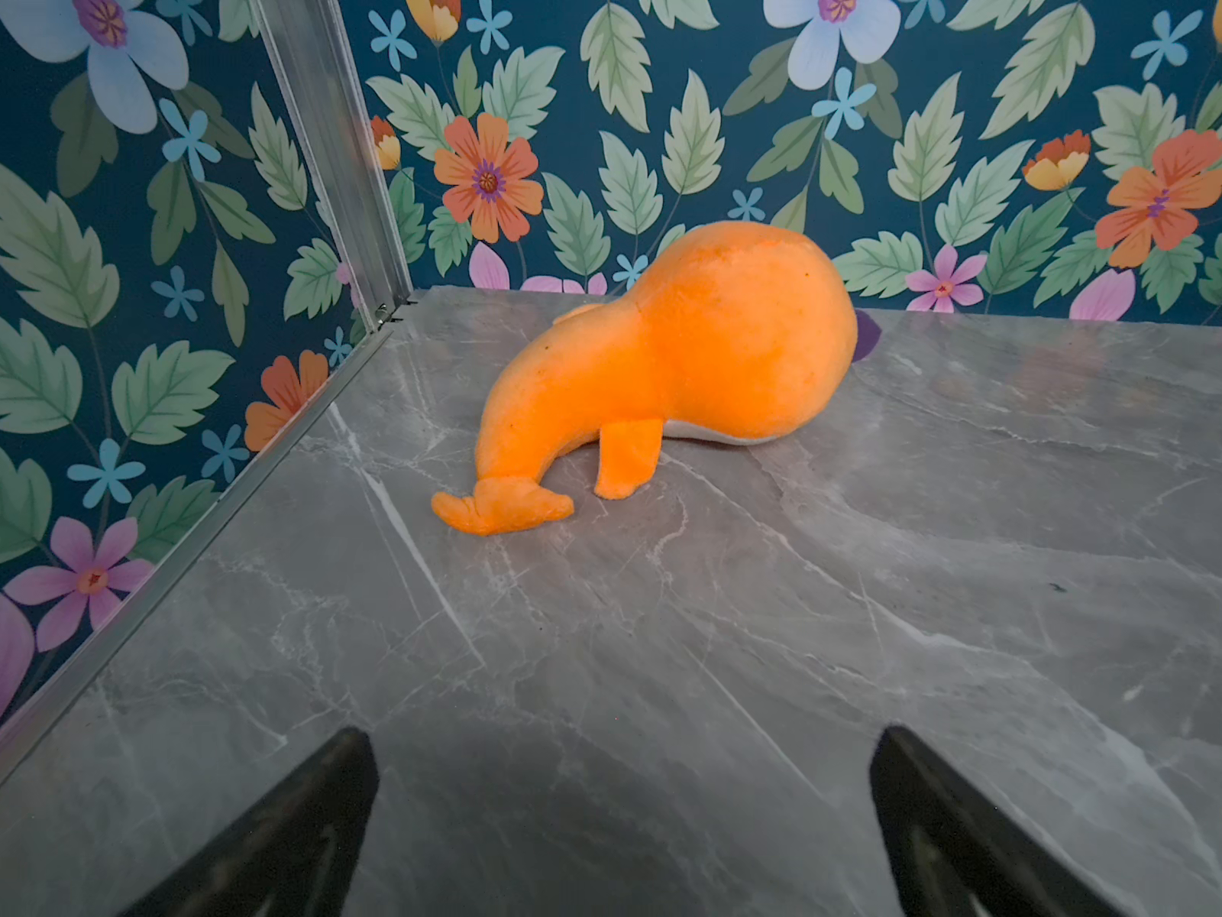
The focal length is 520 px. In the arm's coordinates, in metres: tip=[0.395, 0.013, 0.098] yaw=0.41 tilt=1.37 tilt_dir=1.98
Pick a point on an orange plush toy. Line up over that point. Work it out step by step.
Orange plush toy: at (720, 351)
Going straight down, the gripper lands at: (633, 897)
Gap right in the picture ≈ 0.040 m
Gap up in the picture ≈ 0.169 m
Picture right, in the arm's axes = (cos(yaw), sin(yaw)) = (cos(0.41), sin(0.41)) = (0.917, 0.399)
Picture up, in the arm's axes = (-sin(yaw), cos(yaw)) = (-0.399, 0.917)
Move = gap right × picture right + gap up × picture up = 0.040 × (0.917, 0.399) + 0.169 × (-0.399, 0.917) = (-0.031, 0.171) m
Target = tip + move = (0.395, 0.013) + (-0.031, 0.171) = (0.364, 0.184) m
Distance to move = √((-0.031)² + 0.171²) = 0.174 m
Lined up to begin with (within 0.02 m)? 0.174 ≥ 0.02, so no
